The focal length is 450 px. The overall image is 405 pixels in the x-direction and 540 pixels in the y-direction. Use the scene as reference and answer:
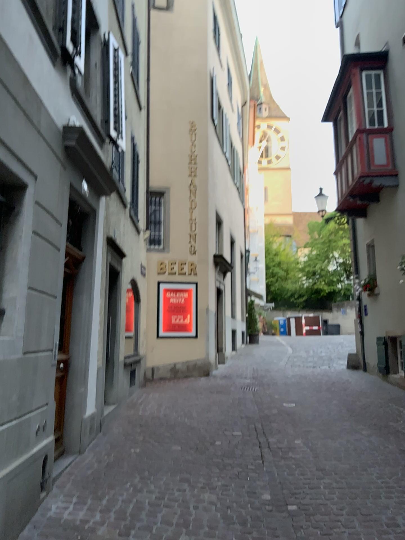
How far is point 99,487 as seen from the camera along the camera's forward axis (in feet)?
12.2

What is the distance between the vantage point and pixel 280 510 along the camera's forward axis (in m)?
3.50

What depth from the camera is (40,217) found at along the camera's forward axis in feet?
10.7

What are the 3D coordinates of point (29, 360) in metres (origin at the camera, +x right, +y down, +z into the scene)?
(-1.20, 0.63, 3.12)

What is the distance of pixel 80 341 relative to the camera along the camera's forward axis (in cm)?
470

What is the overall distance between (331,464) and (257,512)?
4.38 ft

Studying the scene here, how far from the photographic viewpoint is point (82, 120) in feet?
14.1

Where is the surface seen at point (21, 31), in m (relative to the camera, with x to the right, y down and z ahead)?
(-1.14, -1.48, 2.85)

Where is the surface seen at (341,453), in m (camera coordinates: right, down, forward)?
(1.45, 1.94, 4.76)

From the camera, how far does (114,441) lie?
16.0 feet

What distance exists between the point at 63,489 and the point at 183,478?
1019 millimetres

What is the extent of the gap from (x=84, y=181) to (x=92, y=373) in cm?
205

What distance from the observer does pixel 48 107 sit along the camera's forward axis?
11.2 ft

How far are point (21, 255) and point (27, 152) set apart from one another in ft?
2.22

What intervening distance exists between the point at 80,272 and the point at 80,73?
6.31 feet

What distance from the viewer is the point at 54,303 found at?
146 inches

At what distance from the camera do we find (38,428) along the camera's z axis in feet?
11.0
